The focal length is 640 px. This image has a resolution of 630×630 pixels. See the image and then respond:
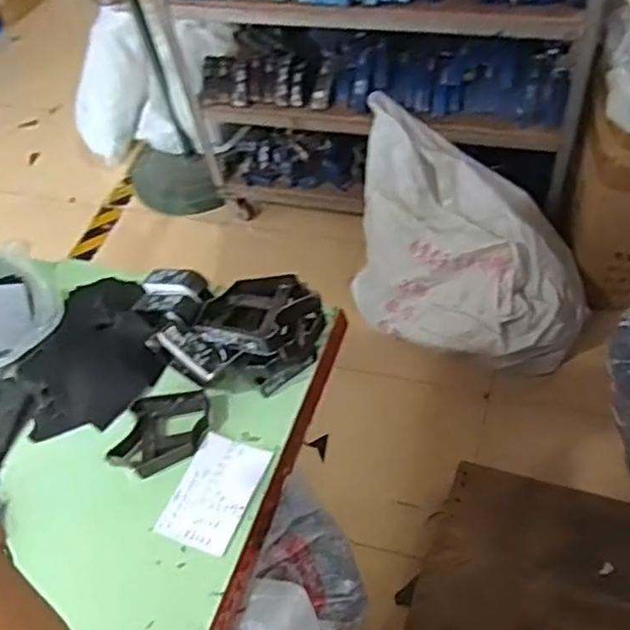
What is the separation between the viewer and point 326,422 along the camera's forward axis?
1.716 meters

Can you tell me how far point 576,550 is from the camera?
1.287 metres

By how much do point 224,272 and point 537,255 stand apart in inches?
40.55

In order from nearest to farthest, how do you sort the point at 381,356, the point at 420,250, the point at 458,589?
1. the point at 458,589
2. the point at 420,250
3. the point at 381,356

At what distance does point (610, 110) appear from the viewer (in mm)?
1345

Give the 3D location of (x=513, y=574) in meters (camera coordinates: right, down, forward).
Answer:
(0.423, 0.556, 1.264)

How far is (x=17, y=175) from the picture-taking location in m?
2.598

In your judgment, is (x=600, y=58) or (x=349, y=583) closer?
(x=349, y=583)

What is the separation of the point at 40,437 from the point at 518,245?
3.751 ft

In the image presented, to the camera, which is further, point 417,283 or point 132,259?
point 132,259

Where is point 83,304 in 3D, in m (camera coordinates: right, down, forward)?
(-0.369, -0.007, 1.061)

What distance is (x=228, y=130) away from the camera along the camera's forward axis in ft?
7.281

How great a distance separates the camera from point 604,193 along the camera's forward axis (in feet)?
5.394

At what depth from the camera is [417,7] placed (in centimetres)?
154.1

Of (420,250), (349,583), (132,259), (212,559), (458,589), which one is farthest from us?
(132,259)

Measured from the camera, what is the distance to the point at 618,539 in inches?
50.84

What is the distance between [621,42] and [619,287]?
2.017ft

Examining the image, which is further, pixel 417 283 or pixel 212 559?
pixel 417 283

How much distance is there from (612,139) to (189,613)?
133.3cm

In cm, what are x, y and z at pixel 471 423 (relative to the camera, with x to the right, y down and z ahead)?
(44.3, 31.5, 174.8)

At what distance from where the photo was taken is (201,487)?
0.847 m

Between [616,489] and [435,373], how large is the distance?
1.898 ft

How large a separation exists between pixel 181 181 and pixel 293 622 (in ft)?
6.260
